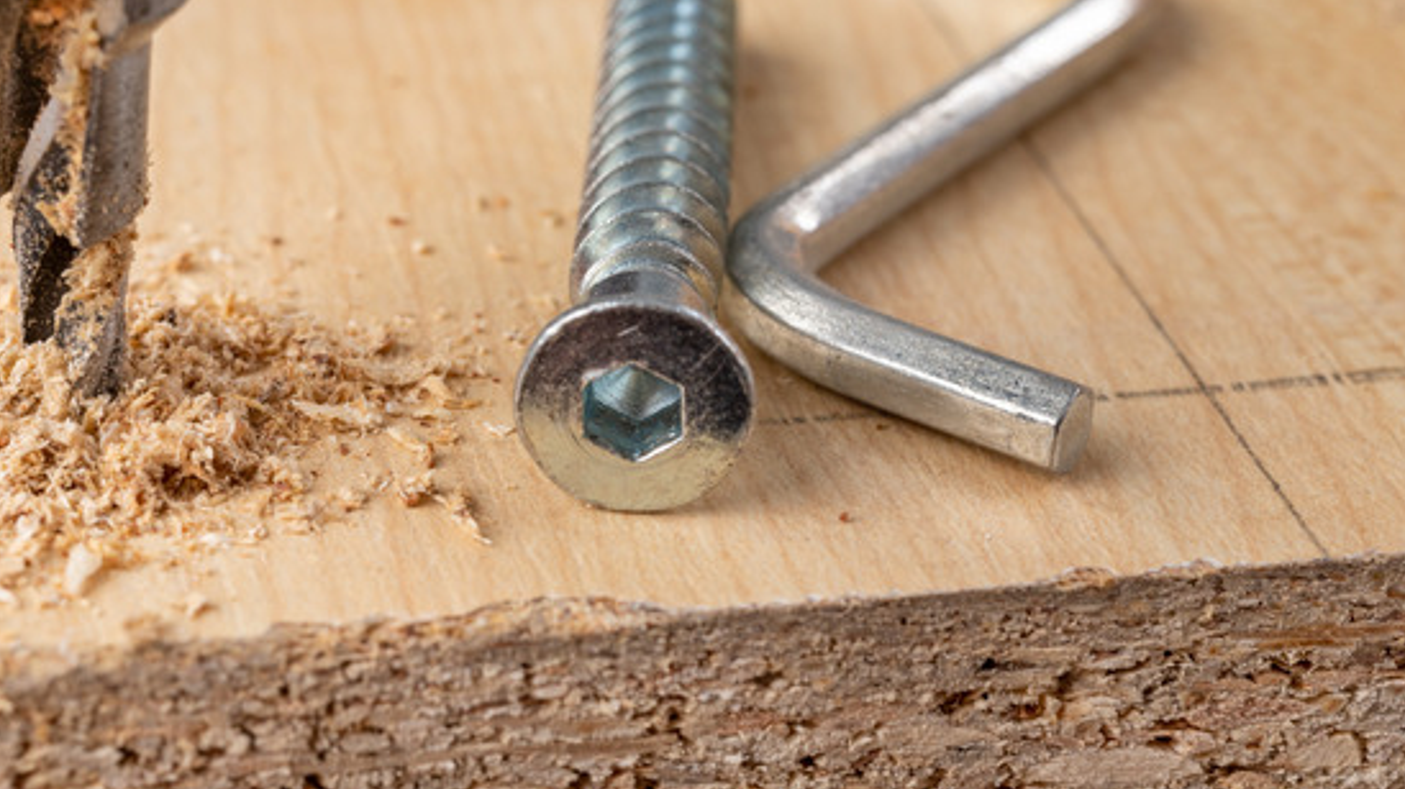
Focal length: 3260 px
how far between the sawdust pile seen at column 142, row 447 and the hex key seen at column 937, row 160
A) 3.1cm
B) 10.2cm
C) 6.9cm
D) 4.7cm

D) 4.7cm

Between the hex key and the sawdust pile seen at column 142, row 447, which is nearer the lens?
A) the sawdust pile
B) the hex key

A) the sawdust pile

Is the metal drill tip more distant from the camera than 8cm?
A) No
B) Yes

B) Yes

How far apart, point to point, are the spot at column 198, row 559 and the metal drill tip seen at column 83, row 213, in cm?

1.6cm.

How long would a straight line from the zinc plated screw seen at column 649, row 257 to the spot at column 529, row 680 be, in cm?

1.9cm.

